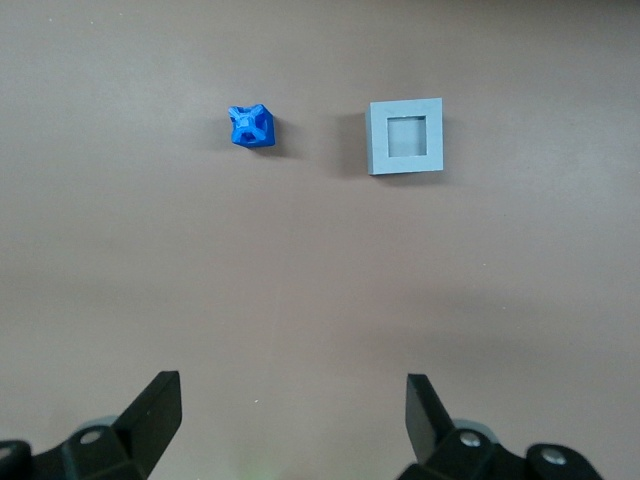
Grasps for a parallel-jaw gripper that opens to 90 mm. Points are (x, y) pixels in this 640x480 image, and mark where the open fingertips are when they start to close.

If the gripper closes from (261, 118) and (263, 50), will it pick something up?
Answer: No

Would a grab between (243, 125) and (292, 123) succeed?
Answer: No

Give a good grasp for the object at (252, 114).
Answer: [[228, 129], [275, 123]]

